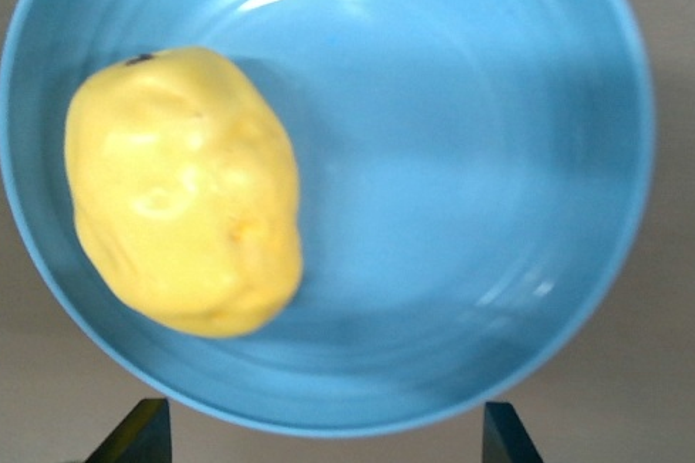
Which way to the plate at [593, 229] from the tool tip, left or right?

Right

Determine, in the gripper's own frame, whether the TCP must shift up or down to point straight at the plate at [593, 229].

Up

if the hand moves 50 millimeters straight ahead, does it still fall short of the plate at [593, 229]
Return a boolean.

False

